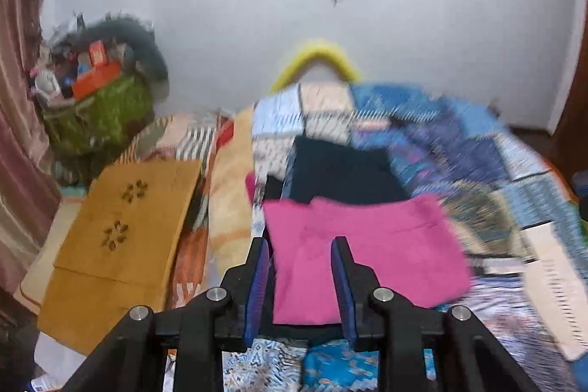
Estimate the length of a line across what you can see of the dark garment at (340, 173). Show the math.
Real size ≈ 17.4 cm
Edges: (292, 169), (397, 179)
Apparent size = √((397 - 292)² + (179 - 169)²) = 105 px
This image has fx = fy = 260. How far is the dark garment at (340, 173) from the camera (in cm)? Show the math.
Distance = focal length · real size / apparent size = 260 · 17.4 / 105 = 43.1 cm
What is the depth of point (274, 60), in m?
1.28
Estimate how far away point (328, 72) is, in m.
1.32
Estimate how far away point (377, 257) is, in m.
0.30
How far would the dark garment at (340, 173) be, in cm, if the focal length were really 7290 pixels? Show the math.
Distance = focal length · real size / apparent size = 7290 · 17.4 / 105 = 1208.1 cm
